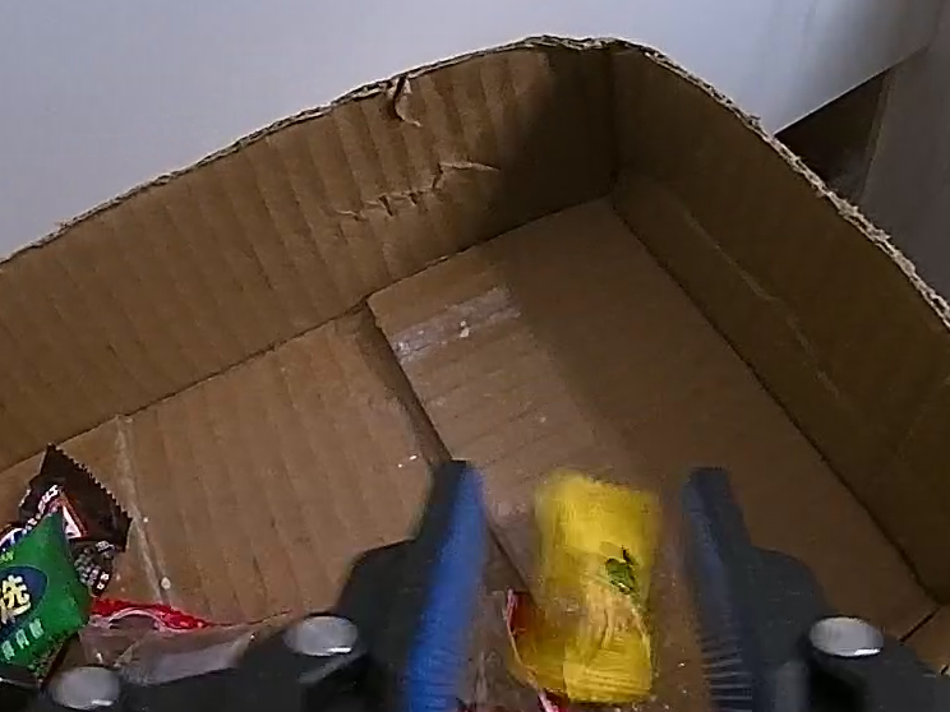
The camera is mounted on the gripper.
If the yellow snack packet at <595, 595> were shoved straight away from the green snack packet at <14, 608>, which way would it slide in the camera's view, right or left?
right
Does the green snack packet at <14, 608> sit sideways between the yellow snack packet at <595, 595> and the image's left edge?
yes
